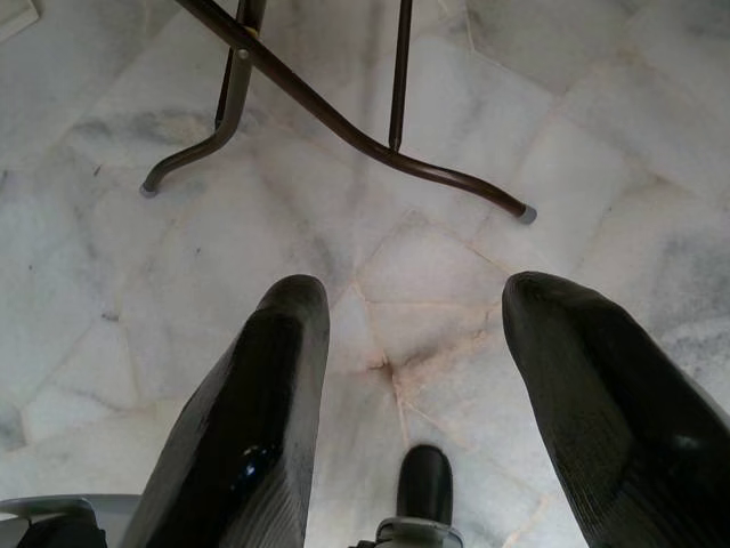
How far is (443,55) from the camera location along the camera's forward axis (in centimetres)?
80.6

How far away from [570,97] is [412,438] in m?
0.595

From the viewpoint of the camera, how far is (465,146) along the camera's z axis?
0.745 m

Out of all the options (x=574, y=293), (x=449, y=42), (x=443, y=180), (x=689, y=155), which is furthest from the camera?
(x=449, y=42)

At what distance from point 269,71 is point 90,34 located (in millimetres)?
706

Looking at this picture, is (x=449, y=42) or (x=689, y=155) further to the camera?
(x=449, y=42)

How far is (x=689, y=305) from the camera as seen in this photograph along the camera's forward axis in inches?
25.12

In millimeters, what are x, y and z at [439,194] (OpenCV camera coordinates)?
(119, -118, 728)

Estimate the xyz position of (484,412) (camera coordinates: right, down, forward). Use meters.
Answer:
(0.165, 0.195, 0.634)

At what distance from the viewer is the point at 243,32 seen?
432mm

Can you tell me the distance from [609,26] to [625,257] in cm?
43.5

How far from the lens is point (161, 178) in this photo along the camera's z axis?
761mm

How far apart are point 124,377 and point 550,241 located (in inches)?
27.19

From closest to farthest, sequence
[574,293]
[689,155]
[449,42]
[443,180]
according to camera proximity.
[574,293], [443,180], [689,155], [449,42]

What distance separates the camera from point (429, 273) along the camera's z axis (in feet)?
2.289

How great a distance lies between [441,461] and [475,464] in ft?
0.146

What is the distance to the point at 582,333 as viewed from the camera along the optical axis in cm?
6.9

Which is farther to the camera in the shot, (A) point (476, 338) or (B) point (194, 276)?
(B) point (194, 276)

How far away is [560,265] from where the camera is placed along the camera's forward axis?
0.674m

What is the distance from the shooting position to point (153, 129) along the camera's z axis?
0.854m

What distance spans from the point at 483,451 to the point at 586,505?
1.978 feet

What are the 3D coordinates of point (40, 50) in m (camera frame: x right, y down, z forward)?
(-0.657, -0.446, 0.940)
